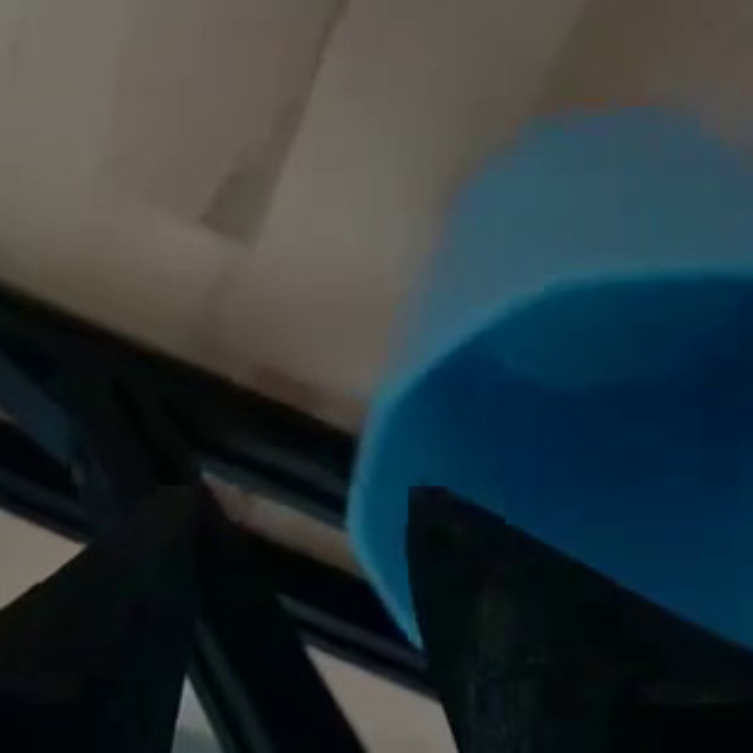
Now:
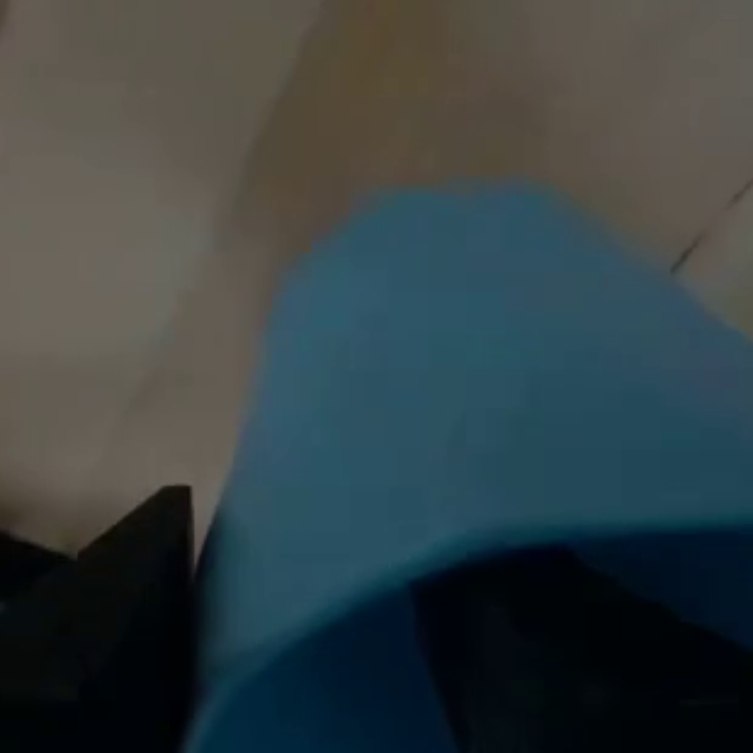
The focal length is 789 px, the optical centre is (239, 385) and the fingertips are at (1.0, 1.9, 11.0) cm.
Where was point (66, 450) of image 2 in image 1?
[352, 343]
